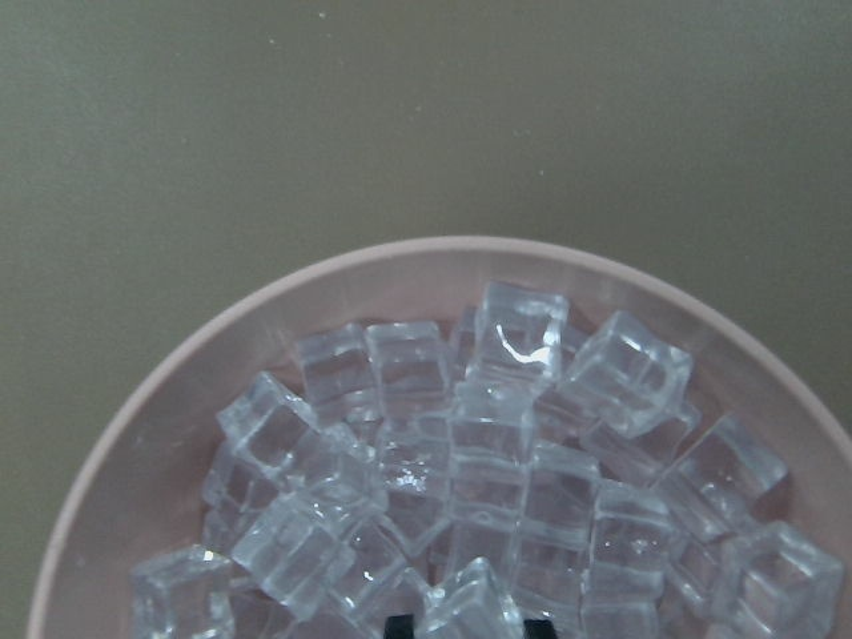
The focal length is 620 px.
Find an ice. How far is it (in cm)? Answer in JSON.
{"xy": [181, 602], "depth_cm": 17.1}
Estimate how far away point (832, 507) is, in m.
0.151
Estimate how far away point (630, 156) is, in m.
0.251
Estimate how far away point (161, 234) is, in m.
0.262
